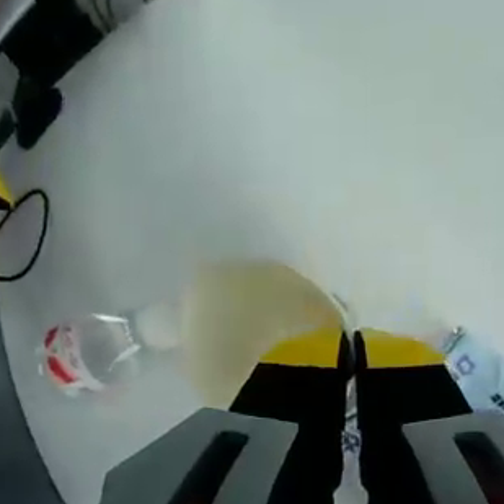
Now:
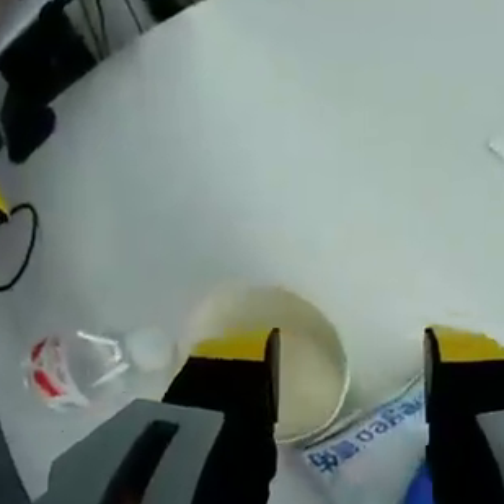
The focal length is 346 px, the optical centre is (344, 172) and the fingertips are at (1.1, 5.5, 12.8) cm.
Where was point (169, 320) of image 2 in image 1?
[178, 293]
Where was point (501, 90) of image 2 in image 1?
out of view
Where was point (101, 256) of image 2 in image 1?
[112, 235]
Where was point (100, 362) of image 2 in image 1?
[113, 344]
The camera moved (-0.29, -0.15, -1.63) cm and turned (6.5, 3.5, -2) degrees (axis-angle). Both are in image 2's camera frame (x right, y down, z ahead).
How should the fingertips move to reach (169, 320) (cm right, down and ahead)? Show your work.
In image 1: (178, 293)
Lens distortion: too large to triangulate
Depth ≈ 20.9 cm
Right of the camera ≈ -12.6 cm
Down from the camera ≈ 10.6 cm
Offset = (right, down, depth) - fingertips = (-12.6, 10.6, 20.9) - (1.1, 5.5, 12.8) = (-13.7, 5.1, 8.1) cm
Would closing now pinch that exact spot? no
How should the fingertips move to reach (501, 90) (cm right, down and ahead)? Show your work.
In image 1: out of view, so can't triangulate
Depth ≈ 29.6 cm
Right of the camera ≈ 14.8 cm
Down from the camera ≈ -7.7 cm
Offset = (right, down, depth) - fingertips = (14.8, -7.7, 29.6) - (1.1, 5.5, 12.8) = (13.7, -13.2, 16.8) cm
Would closing now pinch that exact spot? no
